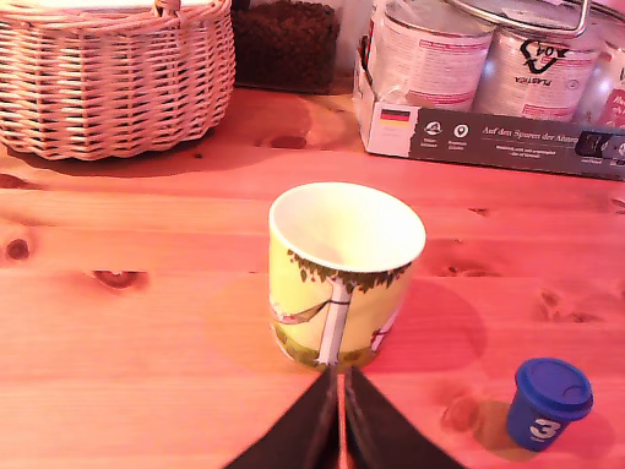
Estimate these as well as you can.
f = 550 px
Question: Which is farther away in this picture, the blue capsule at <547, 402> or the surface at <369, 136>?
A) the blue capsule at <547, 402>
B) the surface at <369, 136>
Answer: B

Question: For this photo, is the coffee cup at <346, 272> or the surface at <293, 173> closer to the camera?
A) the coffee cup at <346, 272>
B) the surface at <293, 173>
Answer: A

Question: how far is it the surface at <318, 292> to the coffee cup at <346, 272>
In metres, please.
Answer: 0.020m

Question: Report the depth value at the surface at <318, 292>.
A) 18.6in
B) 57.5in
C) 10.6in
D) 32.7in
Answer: C

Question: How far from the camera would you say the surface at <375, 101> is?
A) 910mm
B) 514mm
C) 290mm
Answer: B

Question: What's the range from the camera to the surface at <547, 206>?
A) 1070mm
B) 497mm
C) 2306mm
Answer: B

